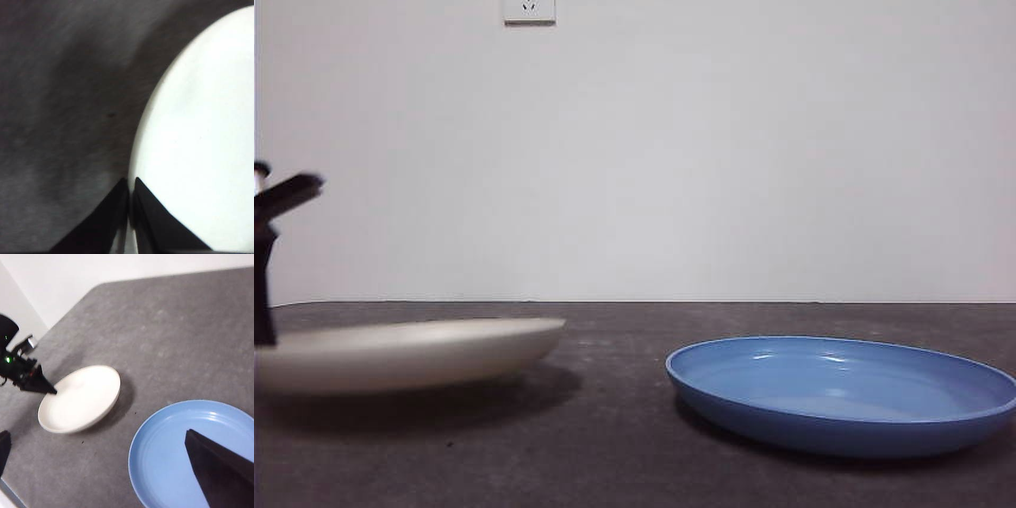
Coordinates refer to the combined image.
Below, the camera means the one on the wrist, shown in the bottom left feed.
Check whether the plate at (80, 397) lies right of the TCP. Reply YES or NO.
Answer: NO
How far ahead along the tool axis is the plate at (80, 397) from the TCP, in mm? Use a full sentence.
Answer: Depth-wise, along the approach, the plate at (80, 397) lies in front of the fingers by 400 mm.
